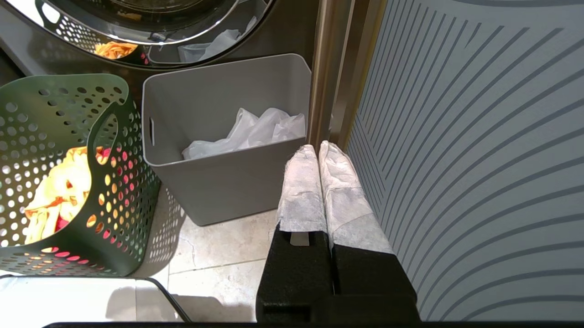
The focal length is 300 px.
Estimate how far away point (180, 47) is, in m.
0.630
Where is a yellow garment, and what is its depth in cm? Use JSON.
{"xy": [61, 192], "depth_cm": 60.6}
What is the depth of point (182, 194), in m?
0.612
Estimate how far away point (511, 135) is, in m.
0.161
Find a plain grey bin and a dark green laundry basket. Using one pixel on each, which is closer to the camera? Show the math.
Plain grey bin: at (224, 186), depth ≈ 61.9 cm
Dark green laundry basket: at (65, 112), depth ≈ 68.9 cm
Depths: 61.9 < 68.9
Closer to the camera: plain grey bin
